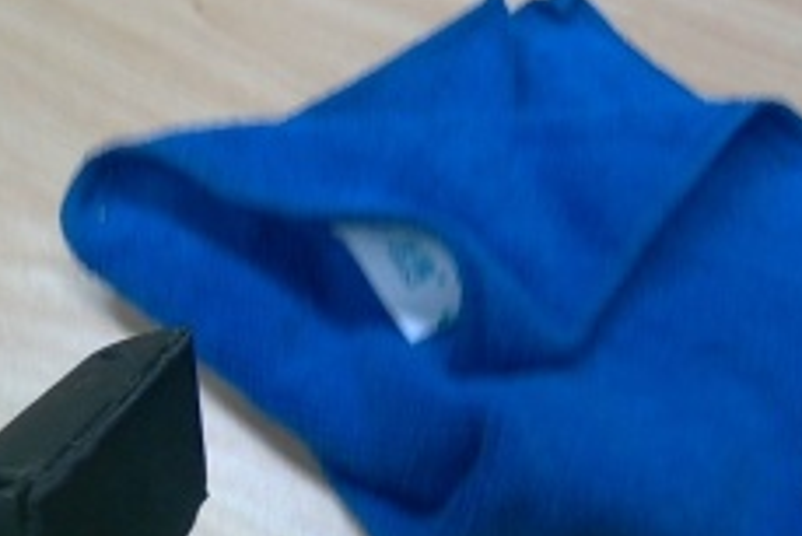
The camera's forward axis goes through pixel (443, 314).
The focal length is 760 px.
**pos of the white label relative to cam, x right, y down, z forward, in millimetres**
-8, -8, 168

